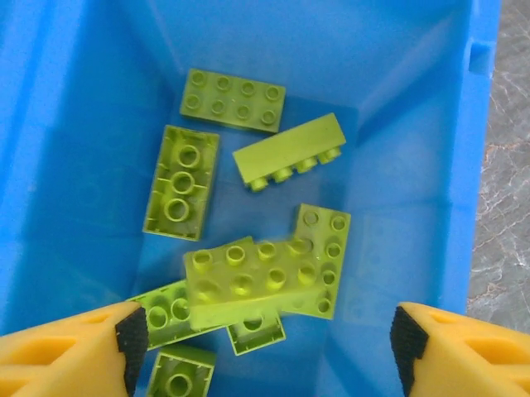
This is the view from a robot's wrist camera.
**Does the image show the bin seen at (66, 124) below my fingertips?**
no

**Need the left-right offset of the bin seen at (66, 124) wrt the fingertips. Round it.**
3 inches left

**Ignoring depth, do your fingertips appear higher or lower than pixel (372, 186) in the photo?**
lower

